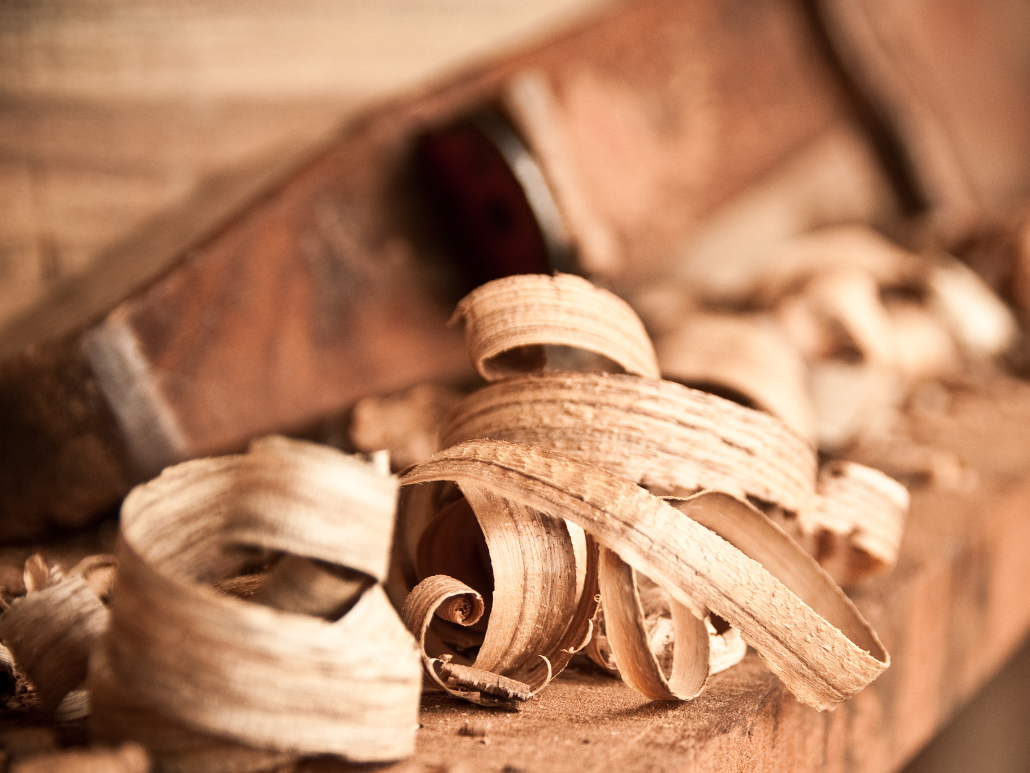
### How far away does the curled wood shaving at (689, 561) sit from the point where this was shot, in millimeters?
It's roughly 290 millimeters from the lens.

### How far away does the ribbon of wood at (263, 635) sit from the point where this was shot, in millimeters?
It's roughly 258 millimeters from the lens.

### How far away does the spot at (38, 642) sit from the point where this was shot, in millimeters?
It's roughly 286 millimeters from the lens.

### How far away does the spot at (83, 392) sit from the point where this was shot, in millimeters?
It's roughly 376 millimeters from the lens.

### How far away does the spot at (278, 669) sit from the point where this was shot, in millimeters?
It's roughly 259 millimeters from the lens.

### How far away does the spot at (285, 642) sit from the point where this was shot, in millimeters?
It's roughly 259 millimeters from the lens.

